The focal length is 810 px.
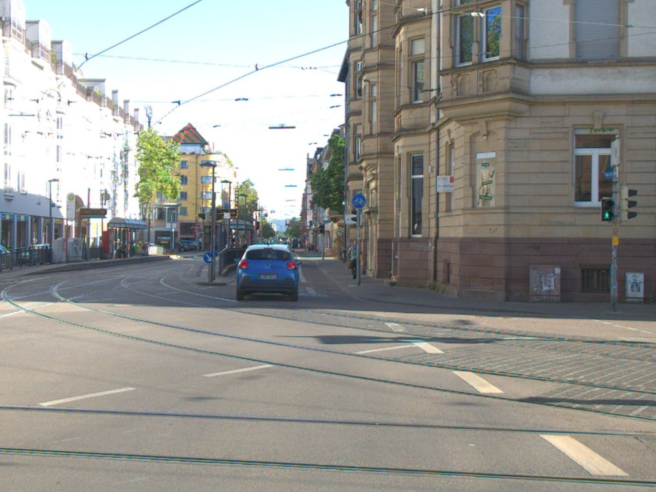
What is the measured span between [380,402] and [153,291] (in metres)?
17.3

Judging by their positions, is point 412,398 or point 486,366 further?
point 486,366

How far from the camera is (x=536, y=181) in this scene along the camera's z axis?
2308 cm

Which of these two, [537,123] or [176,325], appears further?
[537,123]

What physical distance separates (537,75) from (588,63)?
4.54 ft

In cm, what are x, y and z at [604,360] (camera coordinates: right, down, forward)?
(449, 178, 1346)

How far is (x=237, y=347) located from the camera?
12.7m

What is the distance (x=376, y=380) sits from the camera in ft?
33.3

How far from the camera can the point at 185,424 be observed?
7.68m

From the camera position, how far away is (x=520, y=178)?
2310 cm

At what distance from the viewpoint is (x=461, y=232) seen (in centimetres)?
2490

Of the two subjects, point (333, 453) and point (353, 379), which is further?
point (353, 379)

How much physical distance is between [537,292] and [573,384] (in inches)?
512

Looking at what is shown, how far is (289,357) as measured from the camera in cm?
1185

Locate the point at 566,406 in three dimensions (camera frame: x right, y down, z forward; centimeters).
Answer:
(251, 161, 873)

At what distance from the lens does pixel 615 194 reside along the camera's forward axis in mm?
21144

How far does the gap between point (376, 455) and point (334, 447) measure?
41cm

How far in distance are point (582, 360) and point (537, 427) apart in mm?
4520

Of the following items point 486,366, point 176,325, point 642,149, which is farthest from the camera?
point 642,149

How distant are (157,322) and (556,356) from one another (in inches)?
310

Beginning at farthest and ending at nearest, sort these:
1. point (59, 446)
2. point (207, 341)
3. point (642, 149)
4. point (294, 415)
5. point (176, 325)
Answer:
point (642, 149)
point (176, 325)
point (207, 341)
point (294, 415)
point (59, 446)

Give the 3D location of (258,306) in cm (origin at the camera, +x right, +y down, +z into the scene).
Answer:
(-173, 144, 2006)

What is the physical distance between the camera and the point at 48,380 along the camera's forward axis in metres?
9.70
